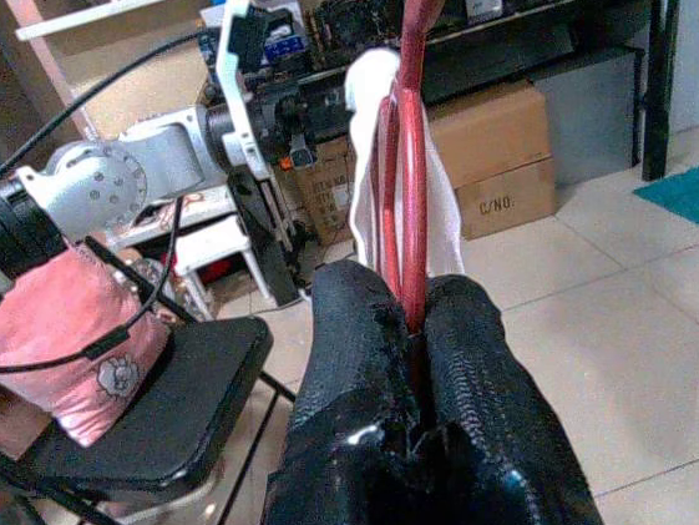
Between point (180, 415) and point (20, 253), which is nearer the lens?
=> point (20, 253)
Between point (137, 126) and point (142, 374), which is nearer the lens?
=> point (137, 126)
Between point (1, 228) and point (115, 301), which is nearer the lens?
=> point (1, 228)
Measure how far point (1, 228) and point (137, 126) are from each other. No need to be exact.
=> 111 millimetres
